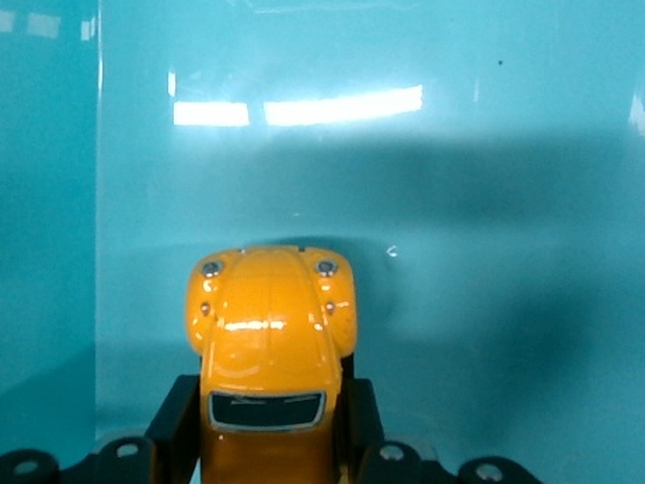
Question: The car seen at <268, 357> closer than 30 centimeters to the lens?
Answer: yes

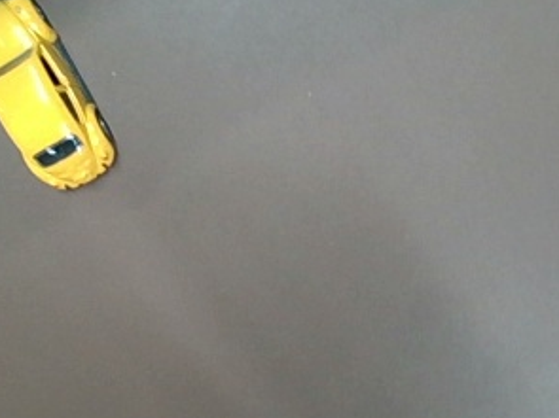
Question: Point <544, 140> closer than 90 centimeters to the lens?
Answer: yes

